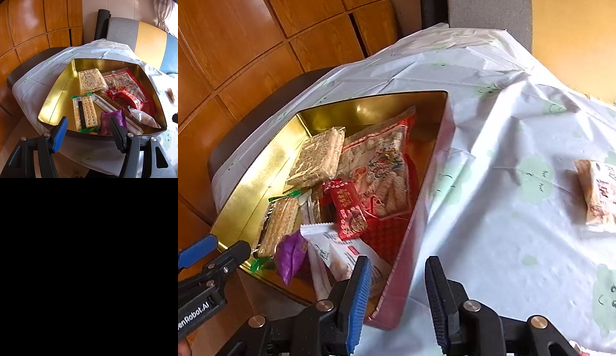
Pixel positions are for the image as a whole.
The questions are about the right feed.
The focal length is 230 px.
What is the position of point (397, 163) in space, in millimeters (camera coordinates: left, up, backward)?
(0, 15, -237)

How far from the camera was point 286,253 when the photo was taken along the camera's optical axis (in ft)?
0.619

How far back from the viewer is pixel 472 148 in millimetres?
258

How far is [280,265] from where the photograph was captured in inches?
7.17

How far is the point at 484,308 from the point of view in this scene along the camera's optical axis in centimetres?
6.8

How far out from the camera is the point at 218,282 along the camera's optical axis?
0.109 m

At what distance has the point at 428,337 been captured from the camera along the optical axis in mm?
143

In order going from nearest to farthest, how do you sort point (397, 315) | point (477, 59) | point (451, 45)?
point (397, 315) → point (477, 59) → point (451, 45)

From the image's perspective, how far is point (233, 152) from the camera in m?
0.531

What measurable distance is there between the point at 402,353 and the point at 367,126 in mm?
314

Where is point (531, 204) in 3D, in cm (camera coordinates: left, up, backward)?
(-13.3, -2.3, -19.5)

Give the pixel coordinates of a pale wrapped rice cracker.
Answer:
(602,197)

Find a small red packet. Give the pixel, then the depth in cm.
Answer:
(347, 212), 20.1 cm

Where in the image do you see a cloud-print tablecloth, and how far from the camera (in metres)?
[495, 202], 0.209 metres

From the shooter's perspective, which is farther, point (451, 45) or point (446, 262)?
point (451, 45)

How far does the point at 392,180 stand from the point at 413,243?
0.079m

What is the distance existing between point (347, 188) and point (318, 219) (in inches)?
1.85

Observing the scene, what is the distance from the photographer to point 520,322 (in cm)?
6.3

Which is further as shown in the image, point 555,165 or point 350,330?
point 555,165

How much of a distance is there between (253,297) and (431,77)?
476 millimetres
